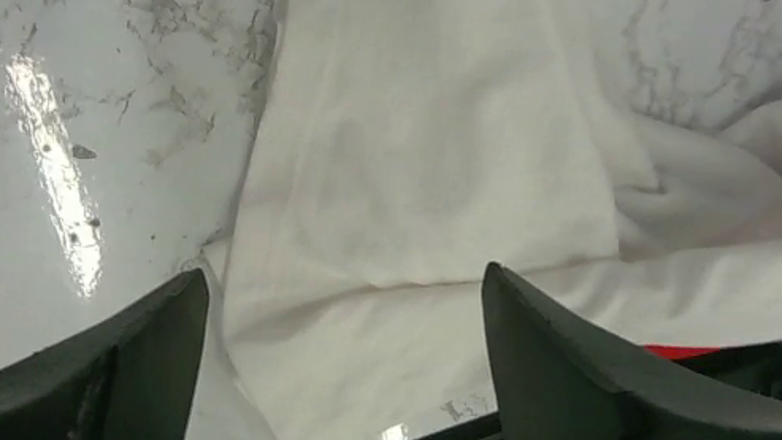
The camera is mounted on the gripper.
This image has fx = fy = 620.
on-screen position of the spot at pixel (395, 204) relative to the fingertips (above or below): Above.
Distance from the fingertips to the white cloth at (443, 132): 19 centimeters.
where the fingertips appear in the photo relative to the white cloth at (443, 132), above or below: Below.
